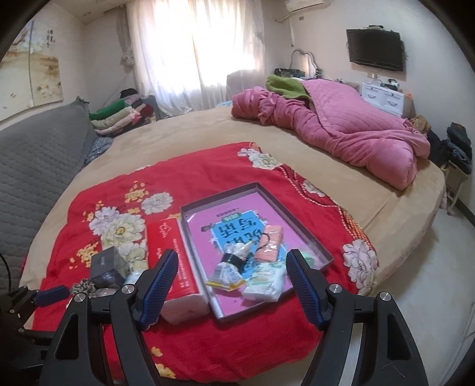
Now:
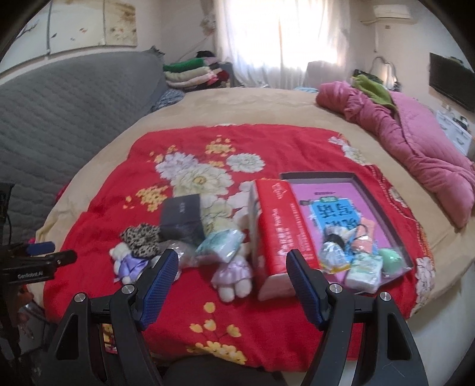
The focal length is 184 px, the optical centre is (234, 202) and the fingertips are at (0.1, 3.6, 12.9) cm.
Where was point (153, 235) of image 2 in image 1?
[91, 287]
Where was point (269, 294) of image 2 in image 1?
[175, 319]
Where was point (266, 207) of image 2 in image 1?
[152, 248]
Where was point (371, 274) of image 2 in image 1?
[268, 283]
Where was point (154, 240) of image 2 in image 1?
[92, 291]
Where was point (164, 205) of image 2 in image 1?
[93, 261]
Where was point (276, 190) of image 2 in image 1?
[162, 230]
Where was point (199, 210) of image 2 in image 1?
[113, 260]
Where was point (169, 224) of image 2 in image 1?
[97, 276]
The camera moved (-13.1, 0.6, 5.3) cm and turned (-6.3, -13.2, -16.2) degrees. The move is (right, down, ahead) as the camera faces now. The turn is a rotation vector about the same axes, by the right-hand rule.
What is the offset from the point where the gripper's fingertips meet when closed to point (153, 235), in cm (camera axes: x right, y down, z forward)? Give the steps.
Same point in image 1: (91, 287)
Lens distortion: too large to triangulate
Depth by eye ≈ 31.9 cm
Right of the camera ≈ -15.3 cm
Down from the camera ≈ 6.1 cm
From the fingertips = (right, down, depth) − fingertips = (-15.3, 6.1, 31.9) − (0.1, 3.6, 12.9) = (-15.4, 2.5, 19.0) cm
Would the fingertips close on that exact spot? no
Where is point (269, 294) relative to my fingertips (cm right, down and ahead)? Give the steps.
Same point in image 1: (175, 319)
Lens distortion: too large to triangulate
Depth by eye ≈ 23.1 cm
Right of the camera ≈ 4.9 cm
Down from the camera ≈ 12.9 cm
From the fingertips = (right, down, depth) − fingertips = (4.9, 12.9, 23.1) − (0.1, 3.6, 12.9) = (4.8, 9.3, 10.2) cm
Would the fingertips close on that exact spot? no
